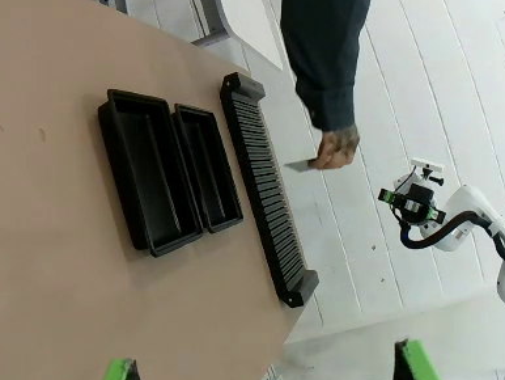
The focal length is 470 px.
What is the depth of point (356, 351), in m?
2.085
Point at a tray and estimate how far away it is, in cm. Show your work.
Location: (135, 122)
Endpoints: (126, 92), (171, 251)
Apparent span = √((171 - 126)² + (251 - 92)²) = 165 px
Physical span ≈ 18.8 cm
Depth = focal length × physical span / apparent span = 470 × 18.8 / 165 = 53.6 cm
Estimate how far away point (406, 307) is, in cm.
202.6
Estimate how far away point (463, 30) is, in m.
1.901
